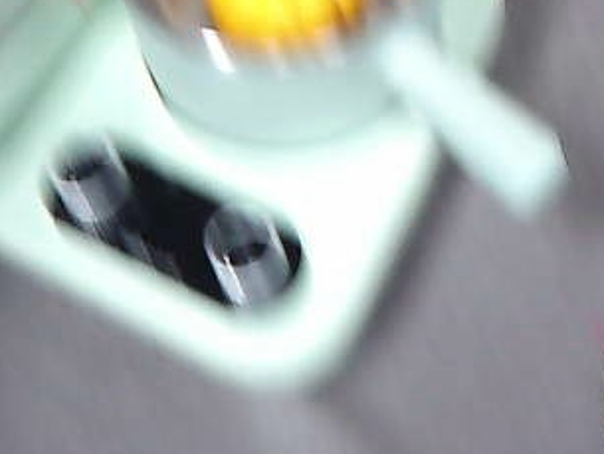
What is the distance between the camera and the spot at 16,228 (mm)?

Estimated at 424mm.

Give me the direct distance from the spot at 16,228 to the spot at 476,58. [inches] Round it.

Around 10in, point to point.

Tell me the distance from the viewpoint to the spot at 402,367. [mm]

It's 442mm away.

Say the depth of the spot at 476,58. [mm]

453mm or so.

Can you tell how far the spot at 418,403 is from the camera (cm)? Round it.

I'd say 44cm.

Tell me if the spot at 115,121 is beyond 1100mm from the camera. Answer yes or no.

No.

